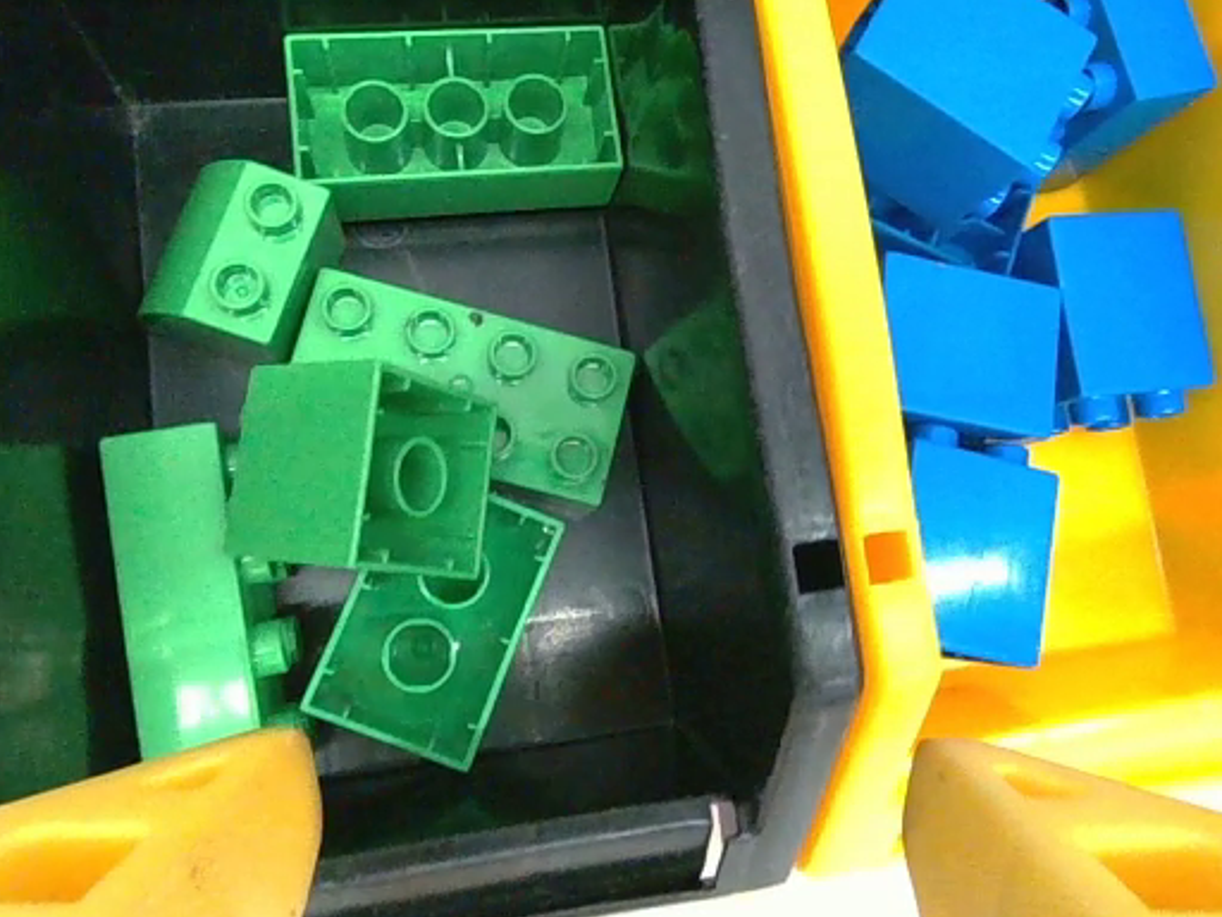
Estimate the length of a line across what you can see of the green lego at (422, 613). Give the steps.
Real size ≈ 3.1 cm
Edge pixels: (357, 588), (515, 650)
Size in pixels = √((515 - 357)² + (650 - 588)²) = 170 px
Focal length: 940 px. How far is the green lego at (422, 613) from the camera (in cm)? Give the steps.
Depth = focal length · real size / size in pixels = 940 · 3.1 / 170 = 17.1 cm
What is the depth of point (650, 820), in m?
0.15
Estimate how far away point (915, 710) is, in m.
0.13
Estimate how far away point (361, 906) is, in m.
0.15
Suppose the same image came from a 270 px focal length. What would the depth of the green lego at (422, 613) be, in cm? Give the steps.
Depth = focal length · real size / size in pixels = 270 · 3.1 / 170 = 4.9 cm
